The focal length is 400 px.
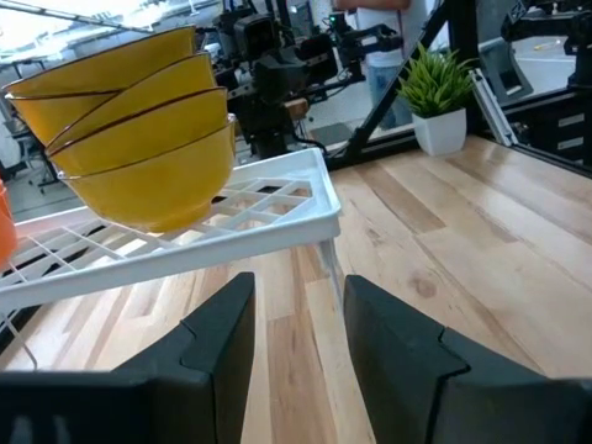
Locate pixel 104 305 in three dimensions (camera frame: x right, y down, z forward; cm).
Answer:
(-25.8, 11.2, 51.8)

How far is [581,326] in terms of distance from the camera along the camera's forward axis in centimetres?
29.3

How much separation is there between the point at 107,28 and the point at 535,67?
381.1 cm

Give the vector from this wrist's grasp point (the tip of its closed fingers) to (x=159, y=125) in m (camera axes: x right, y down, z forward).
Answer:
(-0.078, -0.073, 0.105)

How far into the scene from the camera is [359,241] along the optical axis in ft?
1.644

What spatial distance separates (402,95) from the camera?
28.21 inches

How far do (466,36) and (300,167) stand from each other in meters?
0.539

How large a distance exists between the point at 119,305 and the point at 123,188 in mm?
337

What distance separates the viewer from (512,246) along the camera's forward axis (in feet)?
1.331

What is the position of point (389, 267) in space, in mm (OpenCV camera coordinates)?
(98, 48, 431)

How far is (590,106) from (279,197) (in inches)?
30.49

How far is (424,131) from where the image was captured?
2.329ft

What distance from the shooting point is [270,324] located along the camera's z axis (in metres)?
0.384

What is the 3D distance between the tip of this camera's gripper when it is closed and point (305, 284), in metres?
0.332

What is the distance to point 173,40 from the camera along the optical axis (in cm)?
21.2

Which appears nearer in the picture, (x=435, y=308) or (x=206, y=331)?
(x=206, y=331)

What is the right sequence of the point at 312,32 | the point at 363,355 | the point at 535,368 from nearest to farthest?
the point at 363,355 < the point at 535,368 < the point at 312,32

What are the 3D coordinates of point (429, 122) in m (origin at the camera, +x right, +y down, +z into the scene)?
(0.225, -0.168, 0.690)

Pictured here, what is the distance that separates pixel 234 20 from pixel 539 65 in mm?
2313

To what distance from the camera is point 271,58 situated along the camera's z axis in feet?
1.714

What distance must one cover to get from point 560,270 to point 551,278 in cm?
1.3

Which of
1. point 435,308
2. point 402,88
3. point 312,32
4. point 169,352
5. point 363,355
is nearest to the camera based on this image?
point 169,352

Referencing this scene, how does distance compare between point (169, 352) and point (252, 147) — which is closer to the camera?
point (169, 352)

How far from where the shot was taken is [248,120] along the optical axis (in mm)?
691

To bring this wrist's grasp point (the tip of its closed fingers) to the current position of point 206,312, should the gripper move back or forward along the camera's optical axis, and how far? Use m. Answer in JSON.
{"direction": "back", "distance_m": 0.032}

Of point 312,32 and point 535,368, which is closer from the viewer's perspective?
point 535,368

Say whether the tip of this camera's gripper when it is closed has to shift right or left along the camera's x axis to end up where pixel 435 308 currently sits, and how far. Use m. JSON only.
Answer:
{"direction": "right", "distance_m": 0.117}
